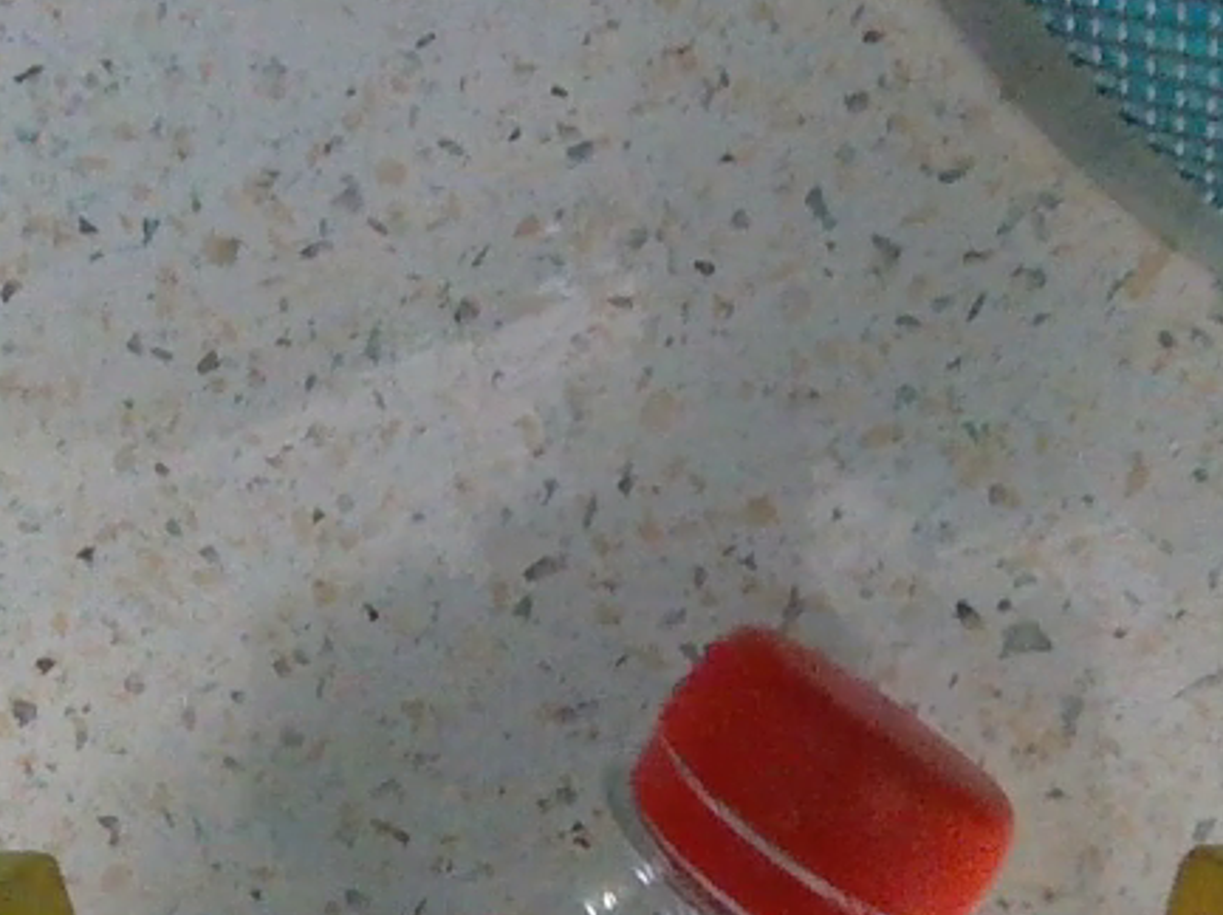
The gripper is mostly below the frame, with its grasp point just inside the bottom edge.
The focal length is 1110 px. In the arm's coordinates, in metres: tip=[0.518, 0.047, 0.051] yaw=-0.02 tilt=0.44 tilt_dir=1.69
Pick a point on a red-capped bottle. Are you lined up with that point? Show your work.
Red-capped bottle: at (806, 837)
Spot straight below the gripper: (635, 785)
Gap right in the image ~ 0.017 m
Gap up in the image ~ 0.003 m
Image right, in the arm's axes = (cos(yaw), sin(yaw)) = (cos(-0.02), sin(-0.02)) = (1.000, -0.020)
Image up, in the arm's axes = (-sin(yaw), cos(yaw)) = (0.020, 1.000)
Move = gap right * image right + gap up * image up = 0.017 * (1.000, -0.020) + 0.003 * (0.020, 1.000) = (0.017, 0.003) m
Target = tip + move = (0.518, 0.047) + (0.017, 0.003) = (0.535, 0.050) m
Distance to move = sqrt(0.017**2 + 0.003**2) = 0.017 m
Lined up (within 0.02 m)? 0.017 < 0.02, so yes
